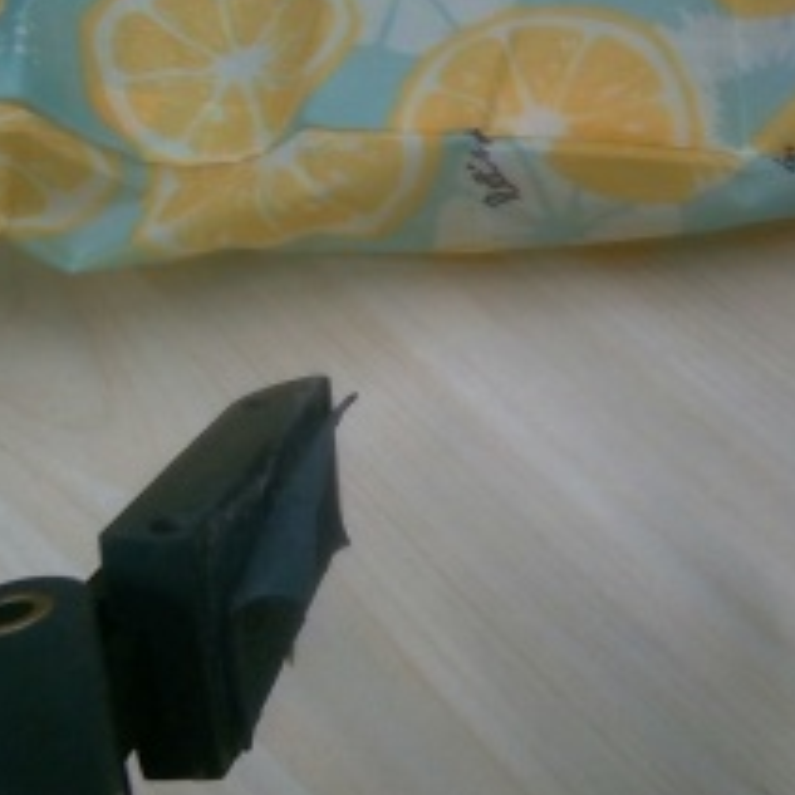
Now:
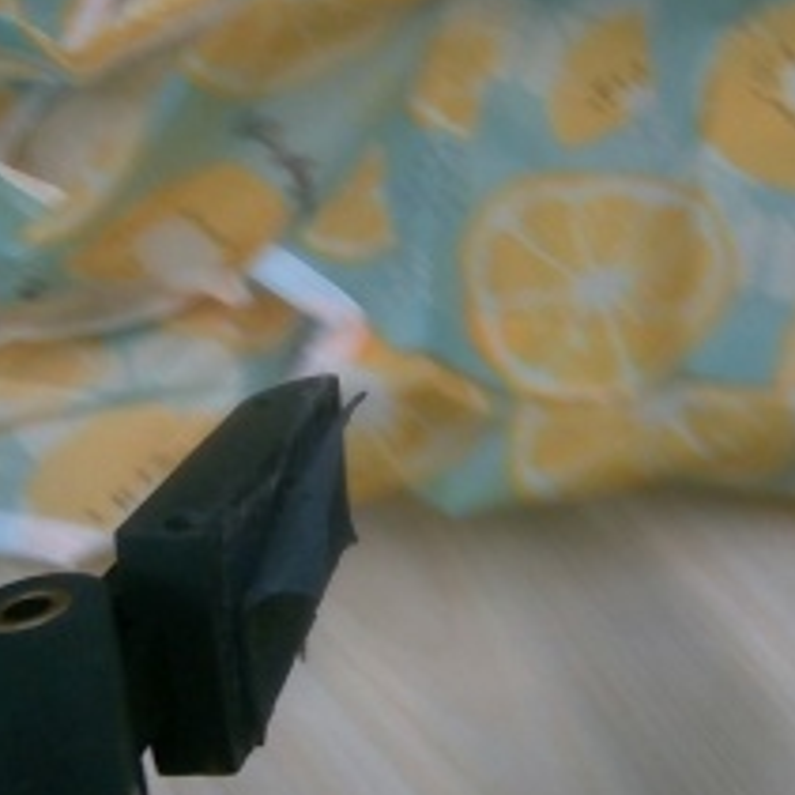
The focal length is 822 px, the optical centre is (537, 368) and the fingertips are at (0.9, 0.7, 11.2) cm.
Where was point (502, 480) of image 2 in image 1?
[129, 239]
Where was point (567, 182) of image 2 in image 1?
out of view
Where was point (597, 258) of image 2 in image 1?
[240, 39]
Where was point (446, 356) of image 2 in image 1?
[49, 111]
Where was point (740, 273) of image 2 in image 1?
[361, 30]
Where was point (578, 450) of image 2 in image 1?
[201, 202]
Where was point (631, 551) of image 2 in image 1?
[259, 291]
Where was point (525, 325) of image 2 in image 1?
[159, 99]
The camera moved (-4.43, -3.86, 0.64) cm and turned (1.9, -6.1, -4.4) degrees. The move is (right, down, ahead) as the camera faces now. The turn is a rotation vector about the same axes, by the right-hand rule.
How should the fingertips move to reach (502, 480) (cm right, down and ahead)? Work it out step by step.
Match in image 1: (129, 239)
Lens distortion: small
Without the rotation = (129, 239) rotated by (-1.9, 6.1, 4.4) degrees = (244, 246)
Parallax in x = 244 - 502 = -258 px
Pixels from centre = 244 - 537 = -293 px
Depth = (focal length × move right - pixels from centre × move ahead) / parallax = (822 × (-4.43) - (-293) × 0.64) / (-258) = (-3641.46 - (-187.52)) / (-258) = -3453.94 / (-258) = 13.4 cm
Right of the camera = (x - centre x) × depth / focal length = (502 - 537) × 13.4 / 822 = -0.6 cm
Down from the camera = (y - centre y) × depth / focal length = (480 - 368) × 13.4 / 822 = 1.8 cm
From the fingertips = (right, down, depth) - fingertips = (-0.6, 1.8, 13.4) - (0.9, 0.7, 11.2) = (-1.5, 1.1, 2.2) cm
Between the fingers? no
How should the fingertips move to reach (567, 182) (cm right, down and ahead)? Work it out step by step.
Match in image 1: out of view, so can't triangulate
Depth ≈ 14.9 cm
Right of the camera = (x - centre x) × depth / focal length = (567 - 537) × 14.9 / 822 = 0.5 cm
Down from the camera = (y - centre y) × depth / focal length = (182 - 368) × 14.9 / 822 = -3.4 cm
From the fingertips = (right, down, depth) - fingertips = (0.5, -3.4, 14.9) - (0.9, 0.7, 11.2) = (-0.4, -4.1, 3.7) cm
Between the fingers? no
